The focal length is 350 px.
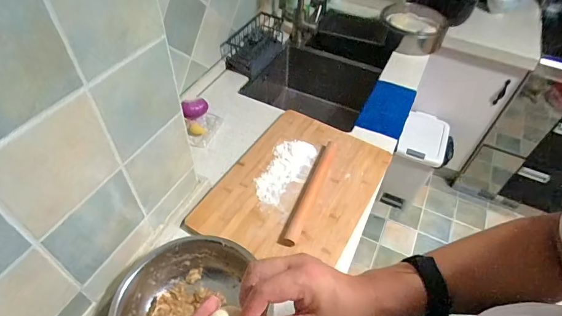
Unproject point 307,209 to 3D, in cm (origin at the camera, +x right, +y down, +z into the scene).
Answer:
(5.8, 11.5, 77.2)

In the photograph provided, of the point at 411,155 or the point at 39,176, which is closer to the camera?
the point at 39,176

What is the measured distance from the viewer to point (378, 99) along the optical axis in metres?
1.072

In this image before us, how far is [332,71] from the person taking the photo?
50.37 inches

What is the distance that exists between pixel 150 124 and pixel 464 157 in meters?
1.572

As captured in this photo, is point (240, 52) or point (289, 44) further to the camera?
point (289, 44)

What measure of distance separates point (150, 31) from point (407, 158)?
122.0 cm

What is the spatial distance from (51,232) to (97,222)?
8.6cm

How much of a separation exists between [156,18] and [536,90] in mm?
2316

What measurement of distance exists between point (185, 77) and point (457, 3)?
1.059 m

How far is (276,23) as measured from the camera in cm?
123.7

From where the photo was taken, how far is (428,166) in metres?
1.469

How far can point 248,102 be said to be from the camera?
3.403 ft

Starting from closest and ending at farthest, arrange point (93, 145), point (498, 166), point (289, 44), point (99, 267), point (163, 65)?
point (93, 145) → point (163, 65) → point (99, 267) → point (289, 44) → point (498, 166)

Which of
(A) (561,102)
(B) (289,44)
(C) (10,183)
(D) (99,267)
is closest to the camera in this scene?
(C) (10,183)

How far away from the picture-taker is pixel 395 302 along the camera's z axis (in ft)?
1.213

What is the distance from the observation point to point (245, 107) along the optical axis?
103.1 centimetres

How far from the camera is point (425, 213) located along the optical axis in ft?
5.679

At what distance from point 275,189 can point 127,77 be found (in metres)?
0.427

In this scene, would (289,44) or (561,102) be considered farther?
(561,102)

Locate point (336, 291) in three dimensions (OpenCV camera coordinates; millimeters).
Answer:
(57, 136, 354)

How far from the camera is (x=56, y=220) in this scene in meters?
0.470

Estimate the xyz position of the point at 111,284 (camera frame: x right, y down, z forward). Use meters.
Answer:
(-0.306, 0.229, 0.630)
